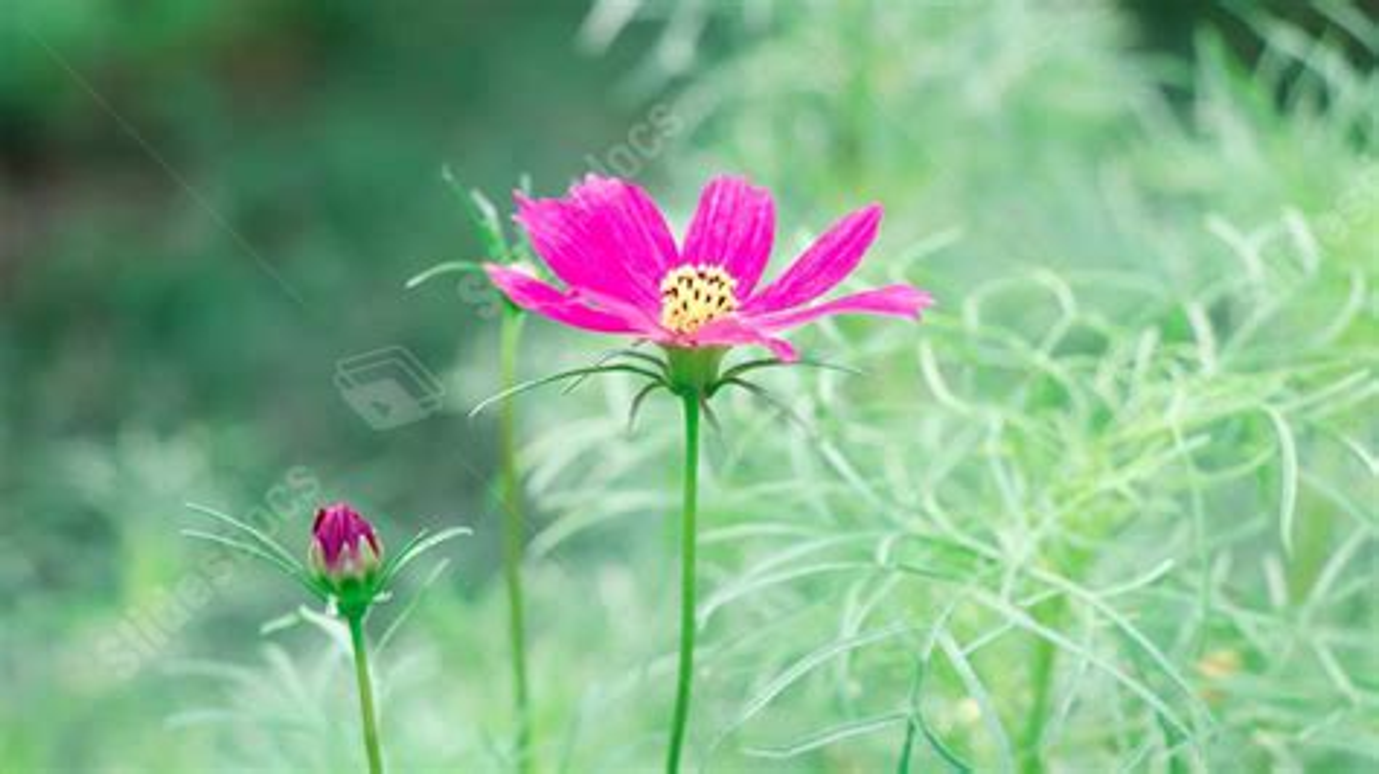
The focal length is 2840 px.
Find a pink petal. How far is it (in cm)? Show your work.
Location: (850, 306)
Endpoints: (749, 321), (932, 298)
Size in pixels = √((932 - 749)² + (321 - 298)²) = 184 px
Physical size ≈ 2.8 cm
Distance = focal length × physical size / size in pixels = 2840 × 2.8 / 184 = 43.2 cm
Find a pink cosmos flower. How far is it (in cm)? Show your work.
Location: (690, 274)
Endpoints: (487, 269), (929, 298)
Size in pixels = √((929 - 487)² + (298 - 269)²) = 443 px
Physical size ≈ 6.9 cm
Distance = focal length × physical size / size in pixels = 2840 × 6.9 / 443 = 44.2 cm
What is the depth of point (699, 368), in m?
0.429
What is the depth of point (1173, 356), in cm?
58.0
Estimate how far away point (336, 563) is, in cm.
42.7
